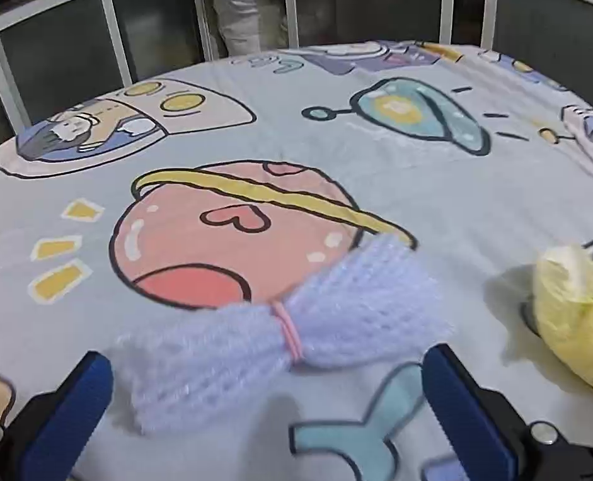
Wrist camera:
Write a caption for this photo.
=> A gripper reaches for a tied mesh bundle on a cloth printed with cartoon space pictures.
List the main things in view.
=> pale lilac mesh bundle, pink band, yellow crumpled item, cartoon-printed cloth, gripper fingers
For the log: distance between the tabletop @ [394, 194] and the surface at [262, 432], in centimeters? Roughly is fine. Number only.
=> 18
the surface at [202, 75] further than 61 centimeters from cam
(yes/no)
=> no
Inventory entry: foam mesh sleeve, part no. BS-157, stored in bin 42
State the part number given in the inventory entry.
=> The part number is BS-157.
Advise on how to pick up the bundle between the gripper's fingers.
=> Close the fingers gently around the soft mesh near its tied middle so that it isn't crushed or pulled loose.
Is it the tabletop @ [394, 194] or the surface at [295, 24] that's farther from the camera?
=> surface at [295, 24]
